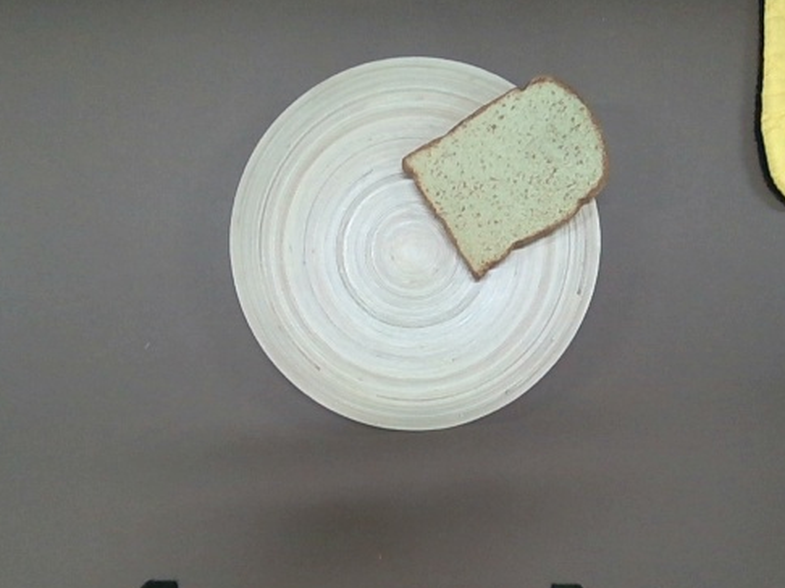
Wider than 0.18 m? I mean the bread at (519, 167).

No

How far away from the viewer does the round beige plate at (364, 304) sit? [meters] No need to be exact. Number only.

0.54

